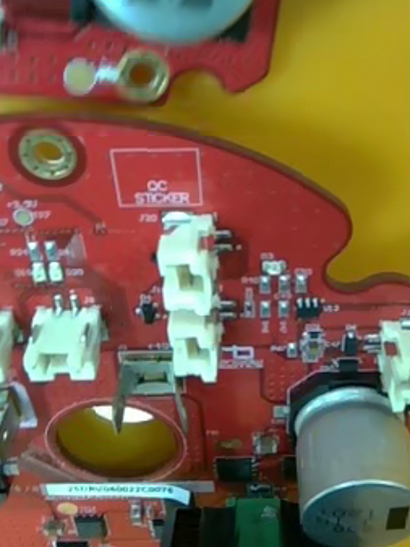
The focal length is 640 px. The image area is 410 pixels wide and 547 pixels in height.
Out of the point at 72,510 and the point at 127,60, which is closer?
the point at 127,60

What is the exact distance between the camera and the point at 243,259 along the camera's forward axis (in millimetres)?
76

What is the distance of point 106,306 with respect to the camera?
81 millimetres

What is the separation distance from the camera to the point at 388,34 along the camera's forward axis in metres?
0.08

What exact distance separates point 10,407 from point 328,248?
48mm

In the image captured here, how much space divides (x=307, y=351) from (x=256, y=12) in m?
0.04

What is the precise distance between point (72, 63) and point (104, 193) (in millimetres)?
15

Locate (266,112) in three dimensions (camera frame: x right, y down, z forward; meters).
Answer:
(0.008, -0.021, 0.081)

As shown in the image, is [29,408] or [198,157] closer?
[198,157]

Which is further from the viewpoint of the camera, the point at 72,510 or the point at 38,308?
the point at 72,510

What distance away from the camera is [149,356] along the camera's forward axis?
85 millimetres

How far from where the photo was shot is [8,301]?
8.1 centimetres

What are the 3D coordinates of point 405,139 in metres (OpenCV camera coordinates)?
(0.027, -0.018, 0.083)

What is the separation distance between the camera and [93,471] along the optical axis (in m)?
0.10

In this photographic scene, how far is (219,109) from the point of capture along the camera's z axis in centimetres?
8.1

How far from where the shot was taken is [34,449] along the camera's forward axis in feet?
0.32

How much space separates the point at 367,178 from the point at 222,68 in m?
0.03

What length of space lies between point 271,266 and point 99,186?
0.073ft

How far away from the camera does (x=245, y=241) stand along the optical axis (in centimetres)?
7.5

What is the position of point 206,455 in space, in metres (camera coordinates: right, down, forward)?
(0.000, 0.027, 0.097)

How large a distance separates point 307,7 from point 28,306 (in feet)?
0.16
